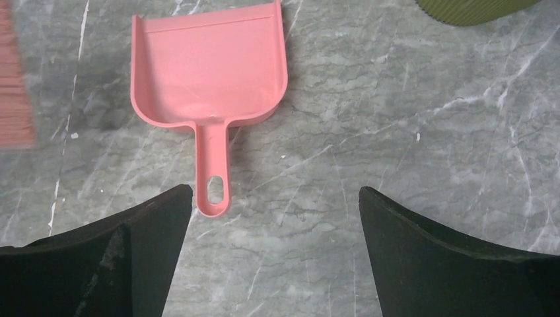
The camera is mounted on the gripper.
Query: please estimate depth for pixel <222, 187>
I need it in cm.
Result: roughly 26.8 centimetres
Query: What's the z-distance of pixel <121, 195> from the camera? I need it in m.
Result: roughly 0.267 metres
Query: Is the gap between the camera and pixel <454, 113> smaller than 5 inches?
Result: no
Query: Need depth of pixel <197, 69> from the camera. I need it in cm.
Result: roughly 27.8 centimetres
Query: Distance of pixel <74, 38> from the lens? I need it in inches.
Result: roughly 11.2 inches
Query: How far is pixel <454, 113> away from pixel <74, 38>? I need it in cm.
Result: roughly 38.3 centimetres
